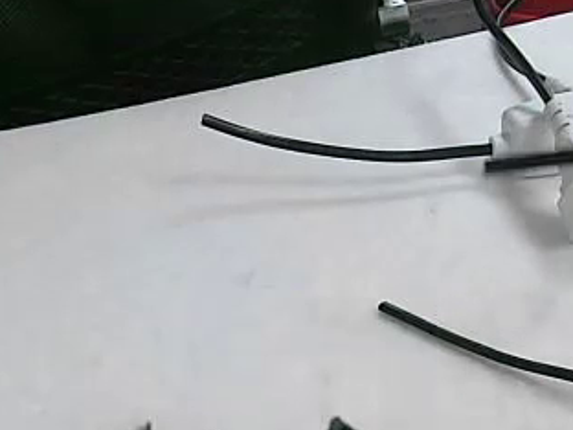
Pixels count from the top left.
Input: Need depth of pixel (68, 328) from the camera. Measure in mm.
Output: 328 millimeters
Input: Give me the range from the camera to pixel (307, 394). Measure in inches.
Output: 11.4 inches
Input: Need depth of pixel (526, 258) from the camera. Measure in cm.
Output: 33.9 centimeters
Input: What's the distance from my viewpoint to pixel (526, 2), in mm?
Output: 1273 millimeters
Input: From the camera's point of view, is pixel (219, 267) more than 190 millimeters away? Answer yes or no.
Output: yes
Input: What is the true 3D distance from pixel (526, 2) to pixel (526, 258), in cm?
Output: 101.6 centimeters
